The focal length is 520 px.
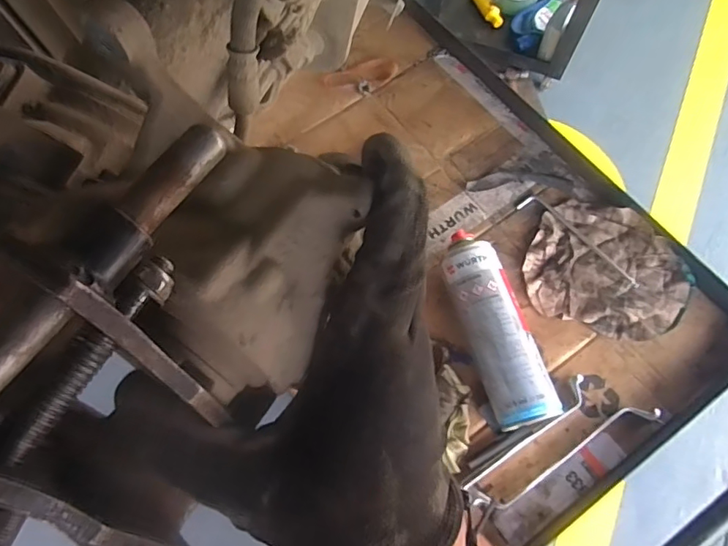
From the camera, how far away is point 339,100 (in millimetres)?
749

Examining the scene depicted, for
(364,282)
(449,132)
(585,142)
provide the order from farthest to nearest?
1. (585,142)
2. (449,132)
3. (364,282)

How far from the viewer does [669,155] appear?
5.402 ft

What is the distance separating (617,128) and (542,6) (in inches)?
17.33

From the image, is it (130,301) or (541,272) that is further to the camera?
(541,272)

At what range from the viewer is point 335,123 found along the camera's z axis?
2.387 ft

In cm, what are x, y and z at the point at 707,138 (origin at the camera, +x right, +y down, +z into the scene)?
(101.4, -40.0, 158.4)

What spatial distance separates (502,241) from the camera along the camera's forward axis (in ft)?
2.16

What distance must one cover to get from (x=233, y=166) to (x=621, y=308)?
54.4 centimetres

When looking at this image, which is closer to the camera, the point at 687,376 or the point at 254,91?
the point at 254,91

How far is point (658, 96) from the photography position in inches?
61.34

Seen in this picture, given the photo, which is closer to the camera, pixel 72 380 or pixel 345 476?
pixel 72 380

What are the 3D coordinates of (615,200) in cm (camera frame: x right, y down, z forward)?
(30.4, -9.0, 64.8)

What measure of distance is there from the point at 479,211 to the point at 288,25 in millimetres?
425

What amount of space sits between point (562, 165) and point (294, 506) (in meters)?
0.62

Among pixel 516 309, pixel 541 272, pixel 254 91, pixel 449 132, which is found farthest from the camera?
pixel 449 132

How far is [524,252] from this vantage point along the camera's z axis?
0.65 m

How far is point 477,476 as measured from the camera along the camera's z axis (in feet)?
1.86

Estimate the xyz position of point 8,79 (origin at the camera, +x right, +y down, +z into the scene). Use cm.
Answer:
(-16.4, -8.9, 22.8)

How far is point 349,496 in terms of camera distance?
6.96 inches

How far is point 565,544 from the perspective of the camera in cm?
130.2

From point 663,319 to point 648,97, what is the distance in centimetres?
122.9

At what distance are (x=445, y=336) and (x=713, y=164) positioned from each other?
134.9 cm
